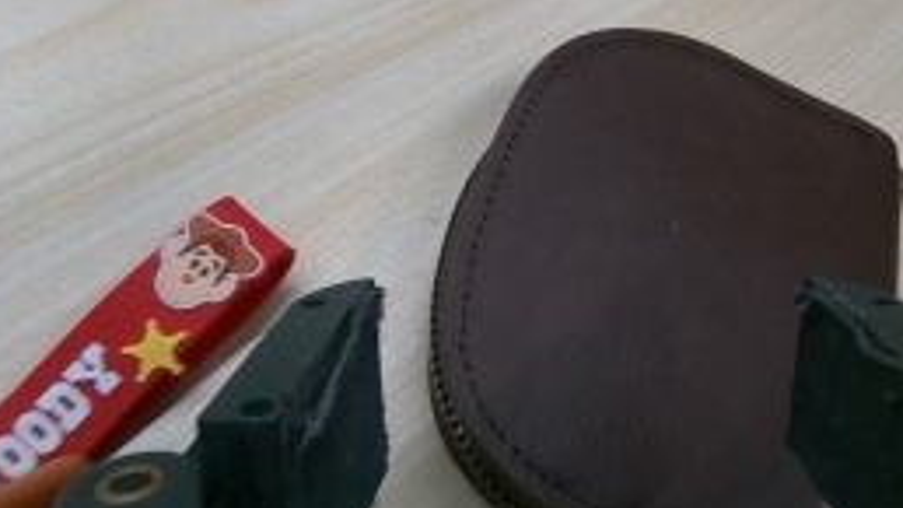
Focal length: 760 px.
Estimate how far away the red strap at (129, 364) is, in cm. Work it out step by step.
Actual span ≈ 1.8 cm
Edge pixels: (84, 318), (162, 398)
Span in pixels = sqrt((162 - 84)^2 + (398 - 318)^2) = 112 px
Depth = focal length * actual span / span in pixels = 760 * 1.8 / 112 = 12.2 cm
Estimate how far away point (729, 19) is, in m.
0.21
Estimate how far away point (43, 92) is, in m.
0.15
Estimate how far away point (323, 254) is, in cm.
15.1
